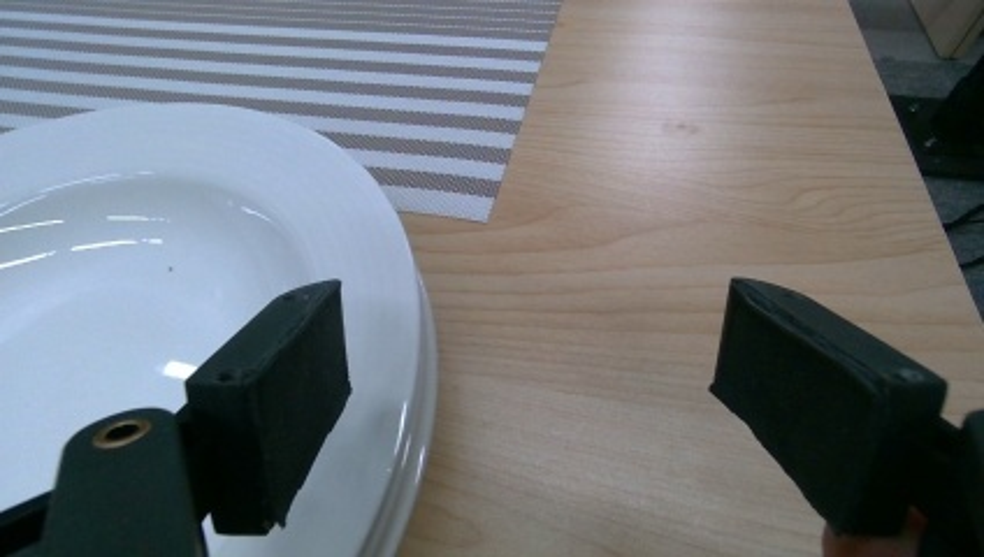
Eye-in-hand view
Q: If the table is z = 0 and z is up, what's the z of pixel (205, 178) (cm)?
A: 5.1 centimetres
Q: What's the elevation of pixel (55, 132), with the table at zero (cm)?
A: 5.7 centimetres
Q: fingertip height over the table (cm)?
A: 6.1 centimetres
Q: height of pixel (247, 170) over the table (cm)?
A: 5.3 centimetres
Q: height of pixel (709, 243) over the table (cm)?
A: 0.0 centimetres
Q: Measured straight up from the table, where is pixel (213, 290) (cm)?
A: 3.0 centimetres
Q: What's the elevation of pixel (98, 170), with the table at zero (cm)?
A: 5.1 centimetres
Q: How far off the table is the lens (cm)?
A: 15.7 centimetres
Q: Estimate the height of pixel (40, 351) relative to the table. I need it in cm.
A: 2.4 centimetres
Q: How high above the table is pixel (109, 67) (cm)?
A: 0.0 centimetres
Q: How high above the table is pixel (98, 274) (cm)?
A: 3.0 centimetres
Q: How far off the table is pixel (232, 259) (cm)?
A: 3.6 centimetres
